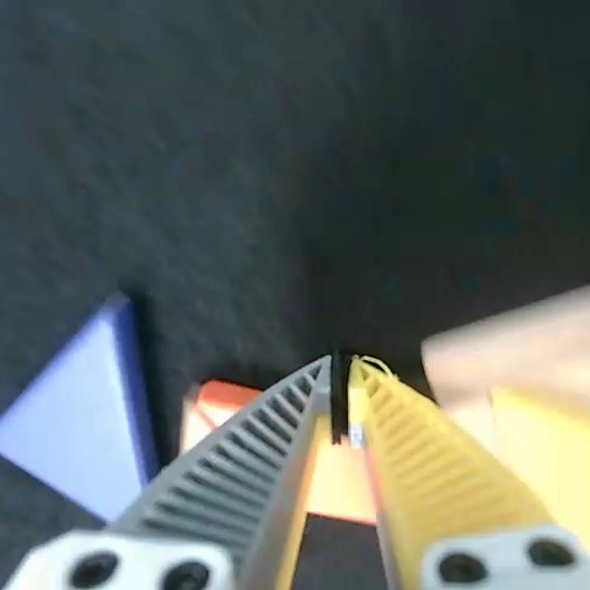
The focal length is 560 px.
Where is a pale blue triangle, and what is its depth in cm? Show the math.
Location: (80, 412)
Edge pixels: (48, 363), (155, 462)
Span in the image = √((155 − 48)² + (462 − 363)²) = 146 px
Real span ≈ 3.0 cm
Distance from the camera = focal length × real span ÷ span in the image = 560 × 3.0 ÷ 146 = 11.5 cm
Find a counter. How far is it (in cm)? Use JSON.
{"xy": [358, 148], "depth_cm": 9.2}
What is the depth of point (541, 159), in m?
0.092
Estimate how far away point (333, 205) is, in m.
0.096
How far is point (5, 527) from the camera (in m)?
0.132
